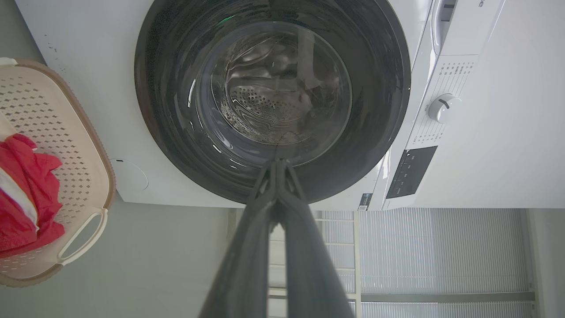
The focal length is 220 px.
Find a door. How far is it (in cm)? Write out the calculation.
Location: (168, 110)
Endpoints: (138, 101), (407, 101)
Apparent span = 407 - 138 = 269 px
Actual span ≈ 49.3 cm
Depth = focal length · actual span / apparent span = 220 · 49.3 / 269 = 40.3 cm
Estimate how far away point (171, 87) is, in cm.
39.8
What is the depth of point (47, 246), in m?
0.35
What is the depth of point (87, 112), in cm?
46.7
